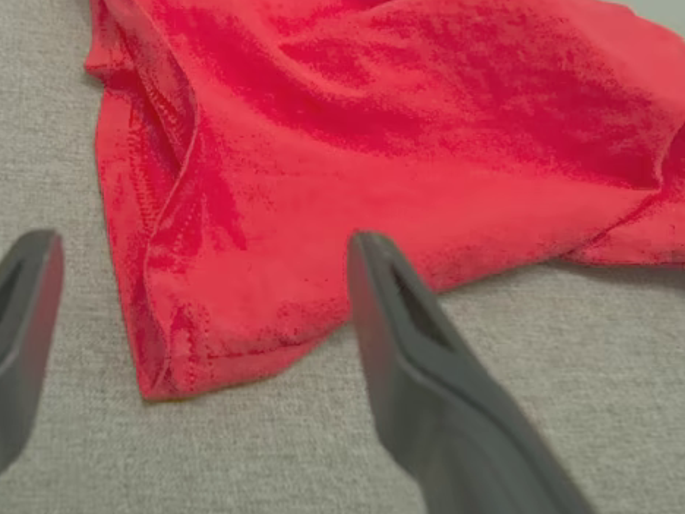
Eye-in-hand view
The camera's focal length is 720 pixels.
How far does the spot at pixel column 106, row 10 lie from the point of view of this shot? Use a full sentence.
Measured from the camera, the spot at pixel column 106, row 10 is 0.273 metres away.
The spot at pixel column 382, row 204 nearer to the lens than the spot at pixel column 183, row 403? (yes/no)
No
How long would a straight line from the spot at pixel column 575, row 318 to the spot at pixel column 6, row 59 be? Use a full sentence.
The direct distance between the spot at pixel column 575, row 318 and the spot at pixel column 6, row 59 works out to 0.219 metres.
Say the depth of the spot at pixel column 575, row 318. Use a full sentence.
The camera is separated from the spot at pixel column 575, row 318 by 0.258 metres.
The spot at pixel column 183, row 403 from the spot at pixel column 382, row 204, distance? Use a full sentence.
The segment joining the spot at pixel column 183, row 403 and the spot at pixel column 382, row 204 has a length of 0.101 metres.
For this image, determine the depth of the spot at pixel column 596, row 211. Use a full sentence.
The z-distance from the camera to the spot at pixel column 596, row 211 is 0.270 metres.
